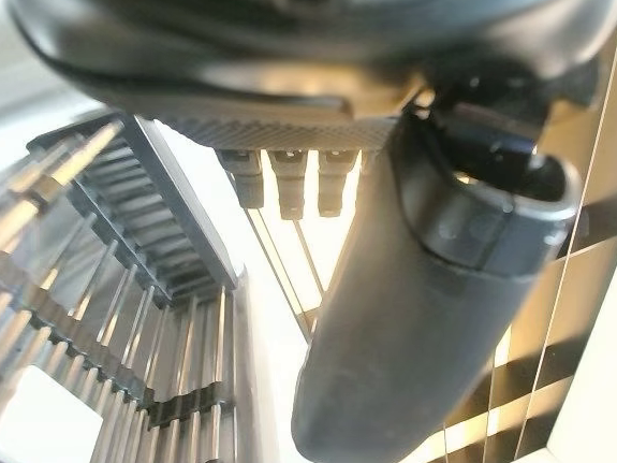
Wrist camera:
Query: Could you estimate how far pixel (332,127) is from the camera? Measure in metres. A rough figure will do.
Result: Maybe 0.07 metres.
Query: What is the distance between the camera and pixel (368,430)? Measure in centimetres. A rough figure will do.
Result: It's 7 centimetres away.
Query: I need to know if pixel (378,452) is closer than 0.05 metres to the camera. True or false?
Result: false
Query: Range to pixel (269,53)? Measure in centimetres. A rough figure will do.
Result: That's 5 centimetres.
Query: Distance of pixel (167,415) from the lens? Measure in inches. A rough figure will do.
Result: Pixel (167,415) sits about 12 inches away.
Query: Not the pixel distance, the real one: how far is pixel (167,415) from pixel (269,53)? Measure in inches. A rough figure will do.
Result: My estimate is 14 inches.
